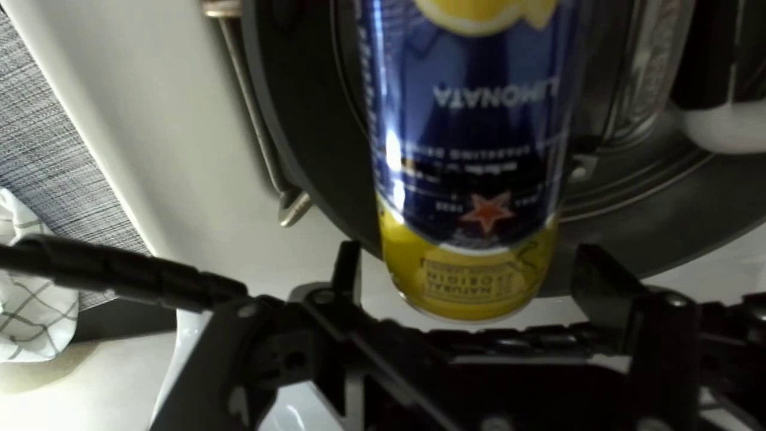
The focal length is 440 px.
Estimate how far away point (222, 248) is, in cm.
24.9
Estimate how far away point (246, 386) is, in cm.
9.1
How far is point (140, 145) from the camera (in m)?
0.20
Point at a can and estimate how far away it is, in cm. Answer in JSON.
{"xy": [471, 61], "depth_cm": 8.7}
